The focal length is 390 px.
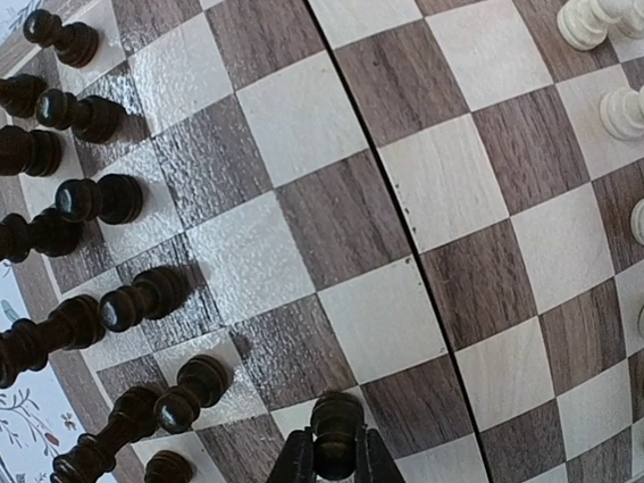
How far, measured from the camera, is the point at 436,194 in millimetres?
100

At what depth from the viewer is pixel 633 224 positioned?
0.303ft

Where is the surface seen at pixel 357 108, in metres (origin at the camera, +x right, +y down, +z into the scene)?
(0.009, -0.036, 0.100)

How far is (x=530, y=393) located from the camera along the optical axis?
102 millimetres

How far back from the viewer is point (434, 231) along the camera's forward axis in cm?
10.1

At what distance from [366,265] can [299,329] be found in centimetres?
2.6

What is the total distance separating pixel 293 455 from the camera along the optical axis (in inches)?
2.94

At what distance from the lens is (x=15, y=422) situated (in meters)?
0.162

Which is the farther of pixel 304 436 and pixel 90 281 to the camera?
pixel 90 281

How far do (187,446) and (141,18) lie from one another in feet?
0.480

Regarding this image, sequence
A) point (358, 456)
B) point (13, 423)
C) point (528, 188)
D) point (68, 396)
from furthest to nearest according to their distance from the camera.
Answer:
1. point (13, 423)
2. point (68, 396)
3. point (528, 188)
4. point (358, 456)

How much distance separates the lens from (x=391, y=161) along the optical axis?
0.100 m

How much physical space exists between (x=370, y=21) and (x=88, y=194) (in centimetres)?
9.0

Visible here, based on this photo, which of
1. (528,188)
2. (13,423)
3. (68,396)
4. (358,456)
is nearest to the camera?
(358,456)

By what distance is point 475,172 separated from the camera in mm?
98

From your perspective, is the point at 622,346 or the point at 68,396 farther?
the point at 68,396

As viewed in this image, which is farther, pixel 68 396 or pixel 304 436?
pixel 68 396

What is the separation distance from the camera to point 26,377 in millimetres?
156

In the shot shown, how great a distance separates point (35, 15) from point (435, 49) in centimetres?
12.0

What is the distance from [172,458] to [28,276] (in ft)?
0.286

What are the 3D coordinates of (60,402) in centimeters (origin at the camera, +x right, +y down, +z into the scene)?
(-13.3, 8.1, 15.4)

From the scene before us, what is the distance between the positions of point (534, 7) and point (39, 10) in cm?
15.1

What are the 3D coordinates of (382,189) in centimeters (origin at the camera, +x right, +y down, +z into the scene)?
(1.6, -1.4, 10.1)
